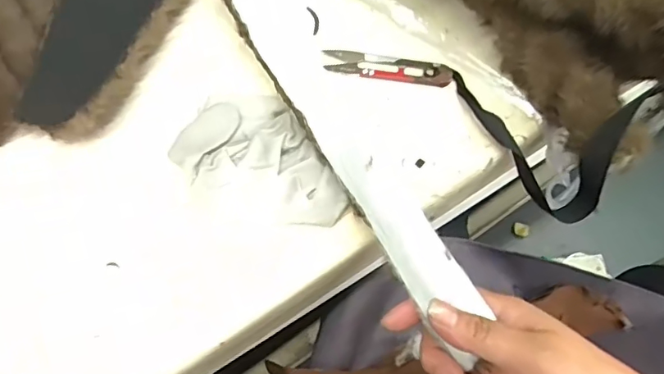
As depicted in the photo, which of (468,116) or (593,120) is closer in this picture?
(593,120)

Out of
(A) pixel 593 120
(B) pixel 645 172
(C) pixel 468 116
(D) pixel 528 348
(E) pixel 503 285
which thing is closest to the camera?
(D) pixel 528 348

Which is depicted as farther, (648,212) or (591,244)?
(591,244)

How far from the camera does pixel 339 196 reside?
35.0 cm

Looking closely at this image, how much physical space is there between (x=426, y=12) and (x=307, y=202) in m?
0.193

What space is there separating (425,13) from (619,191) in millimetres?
903

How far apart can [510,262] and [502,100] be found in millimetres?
208

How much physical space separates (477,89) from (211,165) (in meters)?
0.204

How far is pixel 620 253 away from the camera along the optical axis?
4.020ft

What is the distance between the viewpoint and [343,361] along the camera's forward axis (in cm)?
42.8

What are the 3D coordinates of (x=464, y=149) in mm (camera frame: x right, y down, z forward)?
(94, -27, 374)

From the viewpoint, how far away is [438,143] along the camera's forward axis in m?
0.375

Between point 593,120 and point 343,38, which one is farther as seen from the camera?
point 343,38

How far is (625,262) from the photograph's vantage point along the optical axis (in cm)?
122.1

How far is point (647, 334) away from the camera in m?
0.550

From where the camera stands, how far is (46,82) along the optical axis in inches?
15.40

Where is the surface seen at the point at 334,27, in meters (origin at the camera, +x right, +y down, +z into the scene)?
(0.002, -0.130, 0.426)

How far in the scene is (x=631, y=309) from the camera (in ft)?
1.821

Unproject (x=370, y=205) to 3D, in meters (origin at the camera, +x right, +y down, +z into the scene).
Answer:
(0.024, 0.012, 0.331)

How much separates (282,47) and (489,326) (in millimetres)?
250

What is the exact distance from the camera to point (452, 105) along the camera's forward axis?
38.6 cm

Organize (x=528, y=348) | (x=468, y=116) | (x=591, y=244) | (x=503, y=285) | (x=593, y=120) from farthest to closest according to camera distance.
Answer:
(x=591, y=244), (x=503, y=285), (x=468, y=116), (x=593, y=120), (x=528, y=348)

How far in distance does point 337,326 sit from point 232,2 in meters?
0.276
